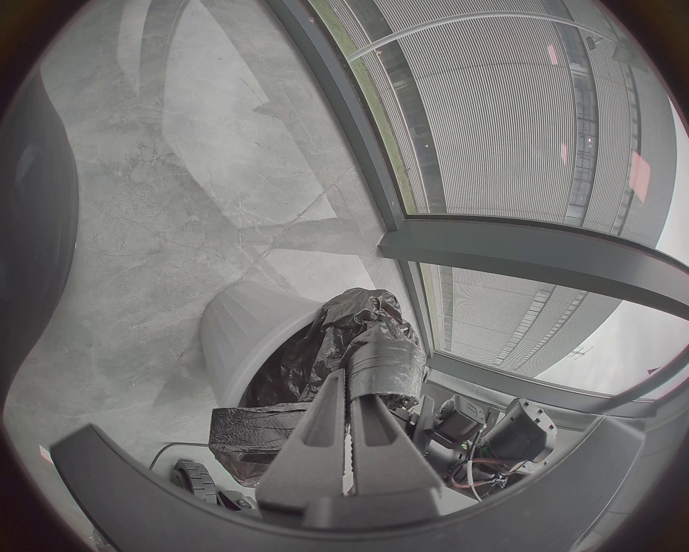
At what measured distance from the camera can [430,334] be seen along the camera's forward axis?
1294 millimetres

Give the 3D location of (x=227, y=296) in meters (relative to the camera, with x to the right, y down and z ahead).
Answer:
(-0.188, 0.029, 0.267)

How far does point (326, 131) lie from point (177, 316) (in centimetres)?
51.1

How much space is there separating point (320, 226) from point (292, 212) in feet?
0.283

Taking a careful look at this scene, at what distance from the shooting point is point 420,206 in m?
0.598

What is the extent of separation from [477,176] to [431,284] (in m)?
0.596

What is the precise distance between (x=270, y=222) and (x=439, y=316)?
1146 millimetres

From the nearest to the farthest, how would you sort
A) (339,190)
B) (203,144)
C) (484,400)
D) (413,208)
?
(203,144), (339,190), (413,208), (484,400)

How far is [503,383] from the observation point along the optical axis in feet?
3.788

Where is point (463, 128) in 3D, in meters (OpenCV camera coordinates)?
(0.291, -0.366, 0.326)

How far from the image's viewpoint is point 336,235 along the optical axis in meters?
0.484

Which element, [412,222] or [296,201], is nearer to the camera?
[296,201]

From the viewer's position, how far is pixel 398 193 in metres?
0.593

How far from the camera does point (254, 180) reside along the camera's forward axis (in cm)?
29.8

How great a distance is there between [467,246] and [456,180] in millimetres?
196

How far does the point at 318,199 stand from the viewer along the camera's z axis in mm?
419

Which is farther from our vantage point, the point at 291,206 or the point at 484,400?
the point at 484,400

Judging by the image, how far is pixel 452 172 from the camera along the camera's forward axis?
0.439 m

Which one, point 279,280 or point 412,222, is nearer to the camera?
point 279,280

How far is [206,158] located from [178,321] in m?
0.273

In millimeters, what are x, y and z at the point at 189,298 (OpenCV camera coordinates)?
(-258, 34, 252)

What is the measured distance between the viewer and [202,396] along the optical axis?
0.275 metres

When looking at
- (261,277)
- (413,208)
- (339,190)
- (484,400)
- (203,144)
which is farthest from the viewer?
(484,400)
